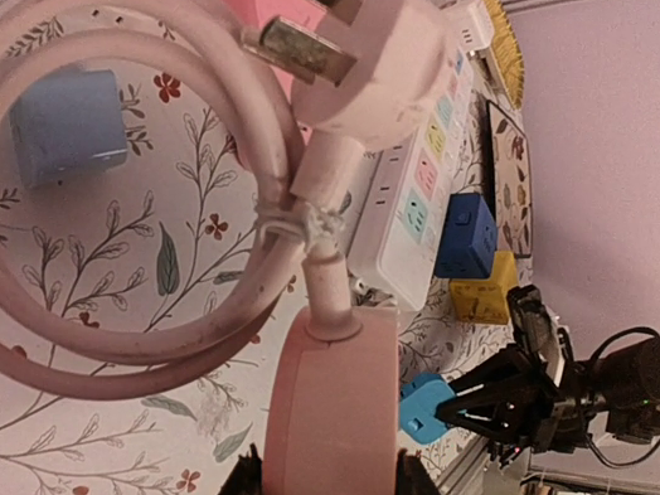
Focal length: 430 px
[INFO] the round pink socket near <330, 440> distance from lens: 7.9 cm
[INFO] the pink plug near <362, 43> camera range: 7.1 cm
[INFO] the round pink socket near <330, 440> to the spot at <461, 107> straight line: 40.5 cm
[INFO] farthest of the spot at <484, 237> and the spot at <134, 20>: The spot at <484, 237>
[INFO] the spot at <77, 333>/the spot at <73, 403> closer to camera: The spot at <77, 333>
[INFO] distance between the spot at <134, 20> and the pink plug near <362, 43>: 16.7 cm
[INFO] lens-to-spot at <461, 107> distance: 41.5 cm
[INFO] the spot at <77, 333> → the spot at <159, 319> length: 9.5 cm
